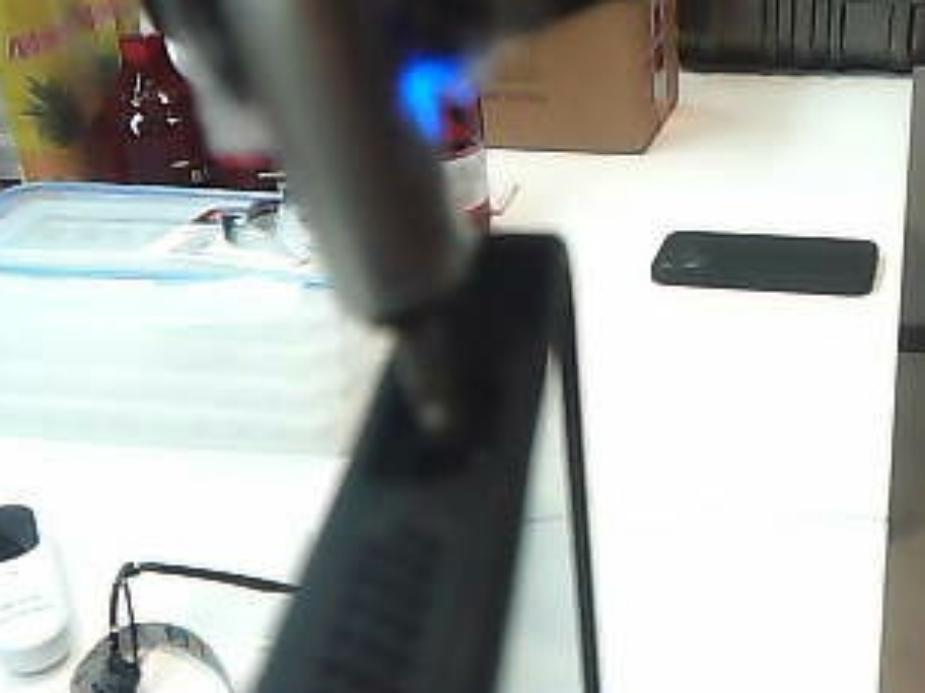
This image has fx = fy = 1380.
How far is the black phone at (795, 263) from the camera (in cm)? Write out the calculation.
Physical span ~ 16.2 cm
Edges: (656, 256), (874, 268)
Span in the image = sqrt((874 - 656)**2 + (268 - 256)**2) = 218 px
Distance from the camera = focal length * physical span / span in the image = 1380 * 16.2 / 218 = 102.6 cm
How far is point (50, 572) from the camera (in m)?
0.688
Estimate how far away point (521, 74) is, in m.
1.258
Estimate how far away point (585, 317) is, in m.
0.970
